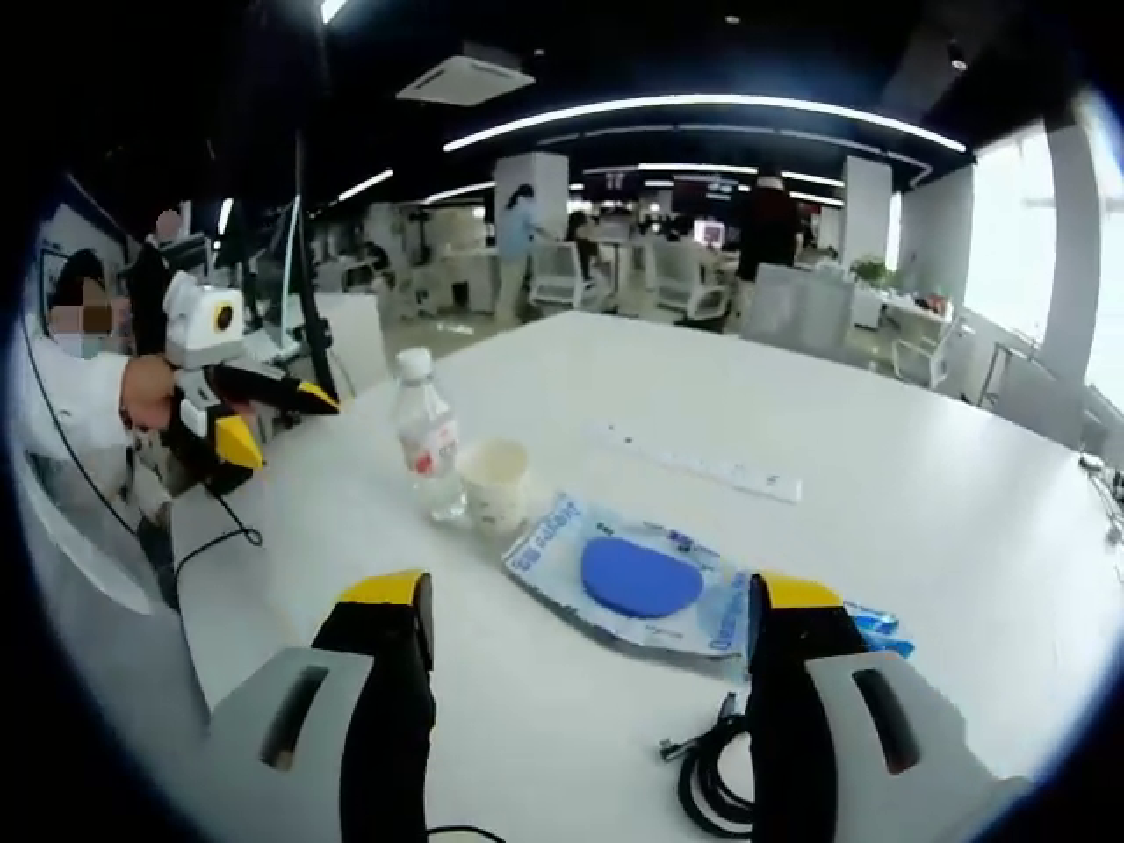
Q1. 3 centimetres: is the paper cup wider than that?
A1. Yes.

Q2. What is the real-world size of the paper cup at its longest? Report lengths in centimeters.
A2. 9.1 centimetres.

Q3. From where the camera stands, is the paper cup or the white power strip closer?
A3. The paper cup.

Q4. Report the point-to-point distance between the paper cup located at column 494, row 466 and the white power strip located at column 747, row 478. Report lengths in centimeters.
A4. 29.5 centimetres.

